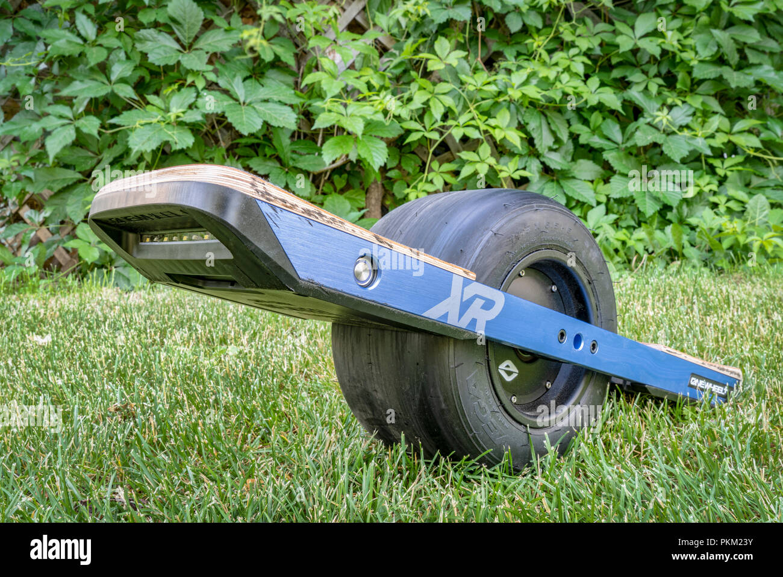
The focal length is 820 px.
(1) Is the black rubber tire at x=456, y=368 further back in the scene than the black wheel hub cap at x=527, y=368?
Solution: nope
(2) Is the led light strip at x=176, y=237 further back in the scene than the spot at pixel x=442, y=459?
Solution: nope
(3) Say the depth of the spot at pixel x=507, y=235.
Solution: 79.7 cm
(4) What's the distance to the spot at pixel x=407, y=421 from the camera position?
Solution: 79.0 cm
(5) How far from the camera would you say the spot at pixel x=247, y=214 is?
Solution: 59.6 cm
